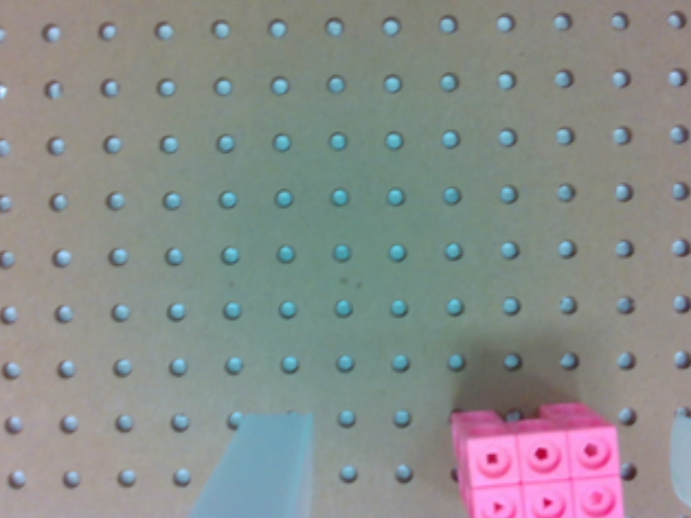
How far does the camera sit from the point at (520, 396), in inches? about 11.7 in
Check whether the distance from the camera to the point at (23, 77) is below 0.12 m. no
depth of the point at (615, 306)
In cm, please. about 29.6 cm
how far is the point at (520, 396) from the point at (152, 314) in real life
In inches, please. about 6.5 in
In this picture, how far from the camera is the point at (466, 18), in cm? about 29.2 cm
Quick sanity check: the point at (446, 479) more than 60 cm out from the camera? no
